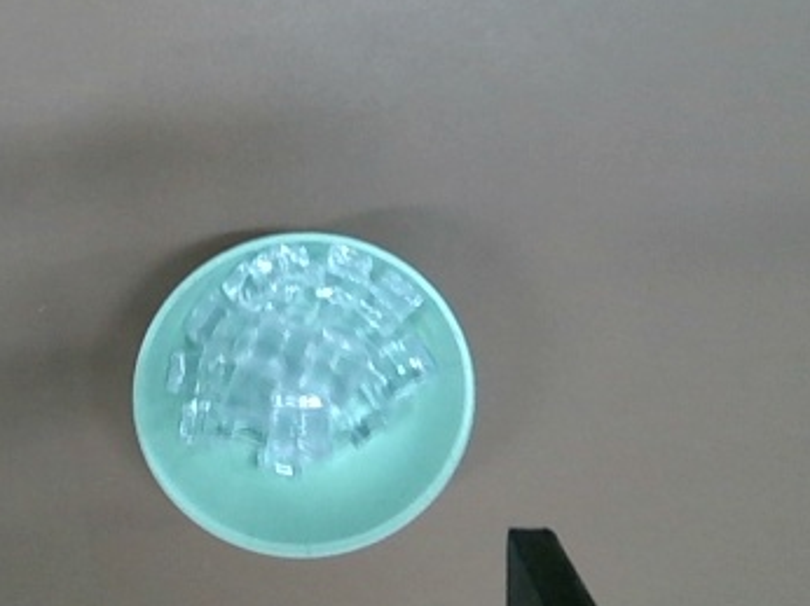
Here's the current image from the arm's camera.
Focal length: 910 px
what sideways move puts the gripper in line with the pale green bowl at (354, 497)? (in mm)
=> 36 millimeters to the right.
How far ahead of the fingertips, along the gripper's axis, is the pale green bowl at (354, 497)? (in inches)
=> 8.3 inches.
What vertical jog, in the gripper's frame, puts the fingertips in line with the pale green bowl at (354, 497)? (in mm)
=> 83 millimeters down.
